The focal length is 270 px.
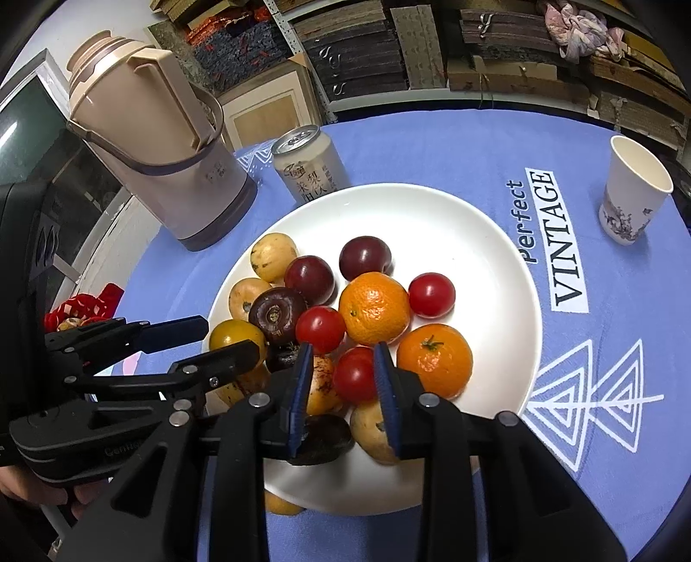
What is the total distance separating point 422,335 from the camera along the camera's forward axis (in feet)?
0.451

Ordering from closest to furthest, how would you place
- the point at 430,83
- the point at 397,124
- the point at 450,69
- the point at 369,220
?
1. the point at 369,220
2. the point at 397,124
3. the point at 450,69
4. the point at 430,83

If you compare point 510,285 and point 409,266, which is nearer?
point 510,285

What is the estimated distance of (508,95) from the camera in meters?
0.678

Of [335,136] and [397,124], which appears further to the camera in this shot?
[335,136]

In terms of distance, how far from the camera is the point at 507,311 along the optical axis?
147mm

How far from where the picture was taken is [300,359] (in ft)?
0.343

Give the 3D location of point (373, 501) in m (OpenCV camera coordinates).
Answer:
(0.018, 0.118, 0.109)

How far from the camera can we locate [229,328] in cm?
15.3

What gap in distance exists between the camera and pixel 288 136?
240 millimetres

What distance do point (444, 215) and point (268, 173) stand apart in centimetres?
29.9

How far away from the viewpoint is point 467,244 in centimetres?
18.6

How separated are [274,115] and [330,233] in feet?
3.727

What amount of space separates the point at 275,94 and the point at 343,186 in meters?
1.068

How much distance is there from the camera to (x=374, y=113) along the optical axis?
103.8 centimetres

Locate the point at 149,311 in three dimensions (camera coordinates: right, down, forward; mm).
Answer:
(-294, 42, 329)

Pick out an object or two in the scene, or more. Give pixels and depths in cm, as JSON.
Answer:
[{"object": "red tomato", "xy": [356, 373], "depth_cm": 13.3}]

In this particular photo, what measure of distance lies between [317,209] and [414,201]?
0.093m
